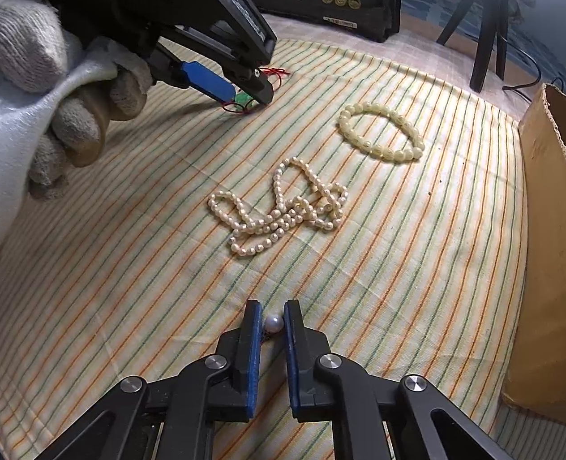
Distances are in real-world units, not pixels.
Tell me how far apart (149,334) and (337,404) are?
97 millimetres

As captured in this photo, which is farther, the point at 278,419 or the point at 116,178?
the point at 116,178

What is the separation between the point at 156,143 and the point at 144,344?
139 mm

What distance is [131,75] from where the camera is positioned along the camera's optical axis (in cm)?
9.7

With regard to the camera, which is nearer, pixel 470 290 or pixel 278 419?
pixel 278 419

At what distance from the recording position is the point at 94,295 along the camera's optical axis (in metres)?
0.127

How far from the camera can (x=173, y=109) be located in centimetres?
19.8

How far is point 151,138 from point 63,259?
4.28 inches

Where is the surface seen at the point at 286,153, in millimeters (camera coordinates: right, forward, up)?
(2, 166, 47)

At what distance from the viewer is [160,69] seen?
0.487 ft

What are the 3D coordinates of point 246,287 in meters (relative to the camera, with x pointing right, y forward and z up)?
(-0.017, 0.126, -0.027)

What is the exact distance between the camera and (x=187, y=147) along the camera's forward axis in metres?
0.175

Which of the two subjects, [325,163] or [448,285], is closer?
[448,285]

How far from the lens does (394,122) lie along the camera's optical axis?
0.181 meters

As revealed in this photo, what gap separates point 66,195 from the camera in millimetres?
163

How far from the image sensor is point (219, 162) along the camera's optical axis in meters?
0.166

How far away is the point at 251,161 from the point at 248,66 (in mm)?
60
